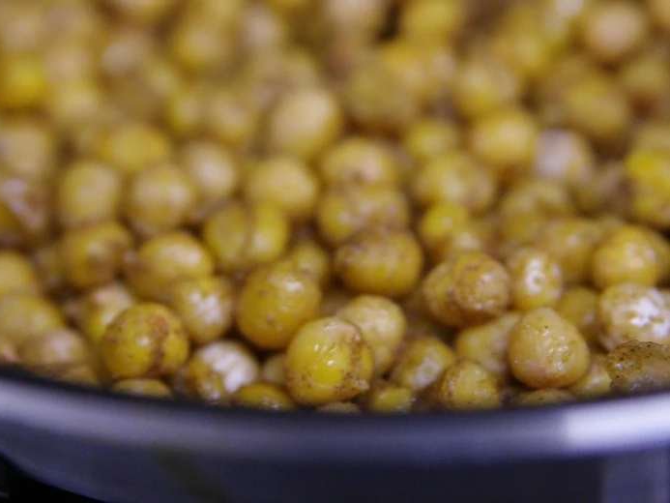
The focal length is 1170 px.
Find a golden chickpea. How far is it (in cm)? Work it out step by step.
Pixel: (360, 211)
Endpoints: (317, 219), (407, 203)
Apparent size = √((407 − 317)² + (219 − 203)²) = 91 px
Real size ≈ 1.1 cm
Depth = focal length × real size / apparent size = 1170 × 1.1 / 91 = 14.1 cm
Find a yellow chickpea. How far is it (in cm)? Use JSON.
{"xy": [276, 304], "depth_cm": 12.3}
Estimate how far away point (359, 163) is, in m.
0.144
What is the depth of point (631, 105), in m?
0.151
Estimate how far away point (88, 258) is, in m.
0.135
